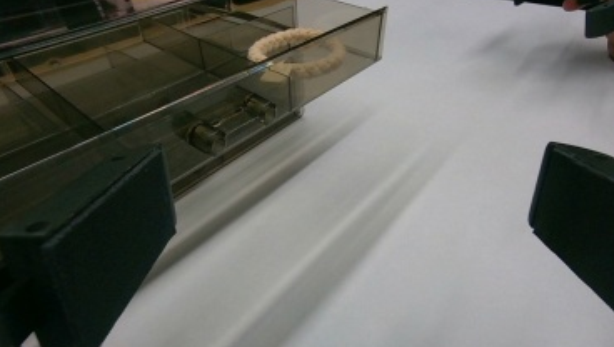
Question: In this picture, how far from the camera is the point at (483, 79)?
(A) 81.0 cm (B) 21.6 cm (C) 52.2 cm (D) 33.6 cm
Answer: D

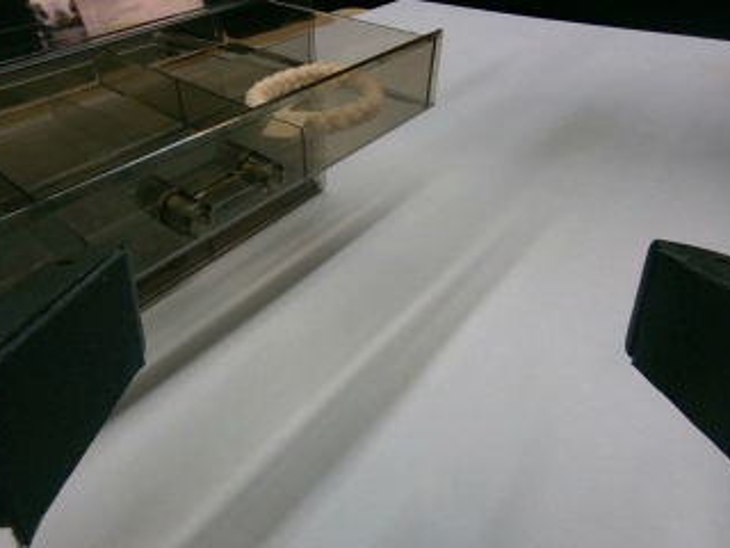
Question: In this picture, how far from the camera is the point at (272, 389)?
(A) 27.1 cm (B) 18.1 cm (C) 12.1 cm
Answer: B

